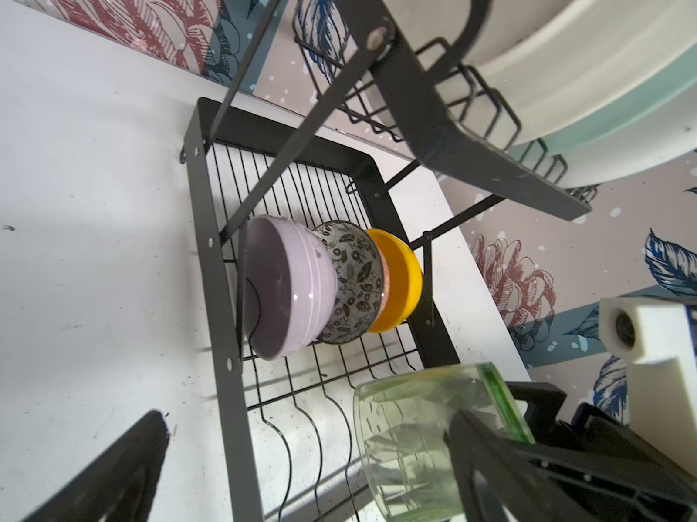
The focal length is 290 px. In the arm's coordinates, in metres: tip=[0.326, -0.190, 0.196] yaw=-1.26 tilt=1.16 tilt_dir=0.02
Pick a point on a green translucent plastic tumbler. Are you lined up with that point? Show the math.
Green translucent plastic tumbler: at (407, 406)
Going straight down, the gripper lands at: (166, 453)
Gap right in the image ≈ 0.107 m
Gap up in the image ≈ 0.018 m
Image right, in the arm's axes = (cos(yaw), sin(yaw)) = (cos(-1.26), sin(-1.26)) = (0.306, -0.952)
Image up, in the arm's axes = (-sin(yaw), cos(yaw)) = (0.952, 0.306)
Move = gap right * image right + gap up * image up = 0.107 * (0.306, -0.952) + 0.018 * (0.952, 0.306) = (0.050, -0.096) m
Goal = tip + move = (0.326, -0.190) + (0.050, -0.096) = (0.376, -0.286) m
Length of the move = sqrt(0.050^2 + (-0.096)^2) = 0.108 m
Lined up (within 0.02 m)? 0.108 >= 0.02, so no
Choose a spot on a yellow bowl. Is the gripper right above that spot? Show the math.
Yellow bowl: at (401, 262)
Going straight down, the gripper lands at: (166, 453)
Gap right in the image ≈ 0.167 m
Gap up in the image ≈ 0.154 m
Image right, in the arm's axes = (cos(yaw), sin(yaw)) = (cos(-1.26), sin(-1.26)) = (0.306, -0.952)
Image up, in the arm's axes = (-sin(yaw), cos(yaw)) = (0.952, 0.306)
Move = gap right * image right + gap up * image up = 0.167 * (0.306, -0.952) + 0.154 * (0.952, 0.306) = (0.198, -0.112) m
Goal = tip + move = (0.326, -0.190) + (0.198, -0.112) = (0.524, -0.302) m
Length of the move = sqrt(0.198^2 + (-0.112)^2) = 0.227 m
Lined up (within 0.02 m)? 0.227 >= 0.02, so no
